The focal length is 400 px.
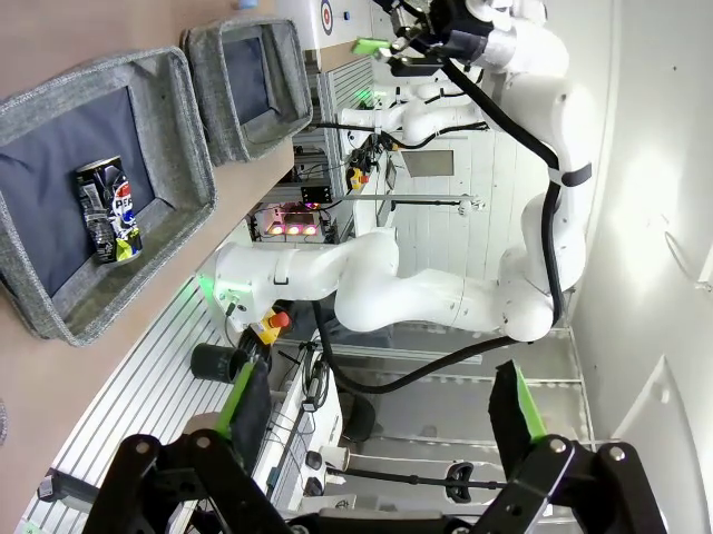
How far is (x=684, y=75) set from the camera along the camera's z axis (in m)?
1.779

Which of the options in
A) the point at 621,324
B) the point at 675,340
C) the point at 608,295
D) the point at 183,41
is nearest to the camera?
the point at 183,41

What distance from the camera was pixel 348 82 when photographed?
6.378 feet

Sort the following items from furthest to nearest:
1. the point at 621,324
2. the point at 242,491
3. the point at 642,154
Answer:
the point at 621,324, the point at 642,154, the point at 242,491

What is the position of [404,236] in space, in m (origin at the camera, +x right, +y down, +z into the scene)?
(0.432, -0.372, 4.115)

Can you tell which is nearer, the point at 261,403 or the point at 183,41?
the point at 261,403

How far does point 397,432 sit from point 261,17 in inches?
129.42

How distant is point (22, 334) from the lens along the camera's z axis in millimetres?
285

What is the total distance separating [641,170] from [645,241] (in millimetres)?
566

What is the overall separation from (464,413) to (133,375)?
318.8 centimetres

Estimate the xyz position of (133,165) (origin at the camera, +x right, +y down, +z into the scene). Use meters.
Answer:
(-0.278, -0.130, 0.424)

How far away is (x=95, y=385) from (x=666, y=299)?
293.5cm

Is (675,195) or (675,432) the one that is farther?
(675,195)

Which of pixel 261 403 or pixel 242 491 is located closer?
pixel 242 491

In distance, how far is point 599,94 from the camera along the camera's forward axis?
291.5 centimetres

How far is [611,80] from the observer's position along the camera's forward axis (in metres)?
2.810

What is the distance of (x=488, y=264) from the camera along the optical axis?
4164 mm

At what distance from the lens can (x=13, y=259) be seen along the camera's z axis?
226 mm

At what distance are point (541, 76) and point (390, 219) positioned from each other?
2298 mm

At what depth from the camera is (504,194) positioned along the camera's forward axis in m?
3.680

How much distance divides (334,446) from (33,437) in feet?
4.401

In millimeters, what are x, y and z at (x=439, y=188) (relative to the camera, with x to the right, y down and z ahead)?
(743, -814, 3816)

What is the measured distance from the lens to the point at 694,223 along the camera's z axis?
1851mm
